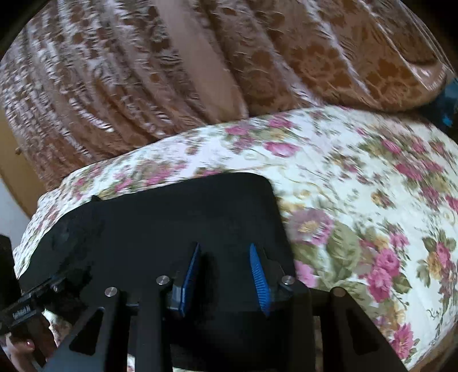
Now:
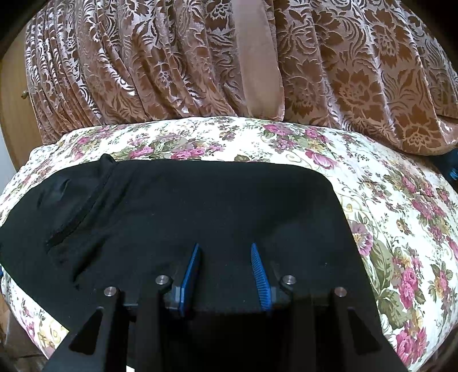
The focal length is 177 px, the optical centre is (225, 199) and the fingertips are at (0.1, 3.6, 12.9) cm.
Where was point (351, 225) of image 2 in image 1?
[305, 214]
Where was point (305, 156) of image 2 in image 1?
[264, 150]
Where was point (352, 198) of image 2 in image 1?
[310, 183]
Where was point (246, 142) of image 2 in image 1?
[208, 152]
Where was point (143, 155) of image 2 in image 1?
[124, 187]
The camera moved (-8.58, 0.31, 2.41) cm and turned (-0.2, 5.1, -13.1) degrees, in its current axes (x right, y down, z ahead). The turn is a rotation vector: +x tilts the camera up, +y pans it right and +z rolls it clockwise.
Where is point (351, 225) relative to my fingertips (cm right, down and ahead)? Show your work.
Same point in image 1: (305, 214)
Lens distortion: too large to triangulate
Estimated depth ≈ 17.8 cm
Right of the camera ≈ 15.8 cm
Down from the camera ≈ 3.2 cm
From the fingertips = (right, down, depth) − fingertips = (15.8, 3.2, 17.8) − (0.1, 3.6, 12.9) = (15.7, -0.4, 4.9) cm
Between the fingers? no
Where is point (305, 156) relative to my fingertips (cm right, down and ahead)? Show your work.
Same point in image 1: (264, 150)
Lens distortion: too large to triangulate
Estimated depth ≈ 30.0 cm
Right of the camera ≈ 15.1 cm
Down from the camera ≈ -8.1 cm
From the fingertips = (right, down, depth) − fingertips = (15.1, -8.1, 30.0) − (0.1, 3.6, 12.9) = (15.0, -11.7, 17.1) cm
Between the fingers? no
